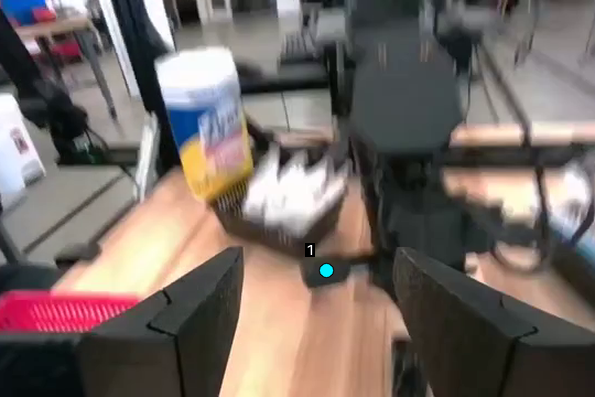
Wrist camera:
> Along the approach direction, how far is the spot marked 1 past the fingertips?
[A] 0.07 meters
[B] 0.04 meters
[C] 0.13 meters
C
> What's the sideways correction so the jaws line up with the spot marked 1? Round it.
0.02 meters right
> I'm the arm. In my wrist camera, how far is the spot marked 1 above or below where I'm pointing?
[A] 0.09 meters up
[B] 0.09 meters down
B
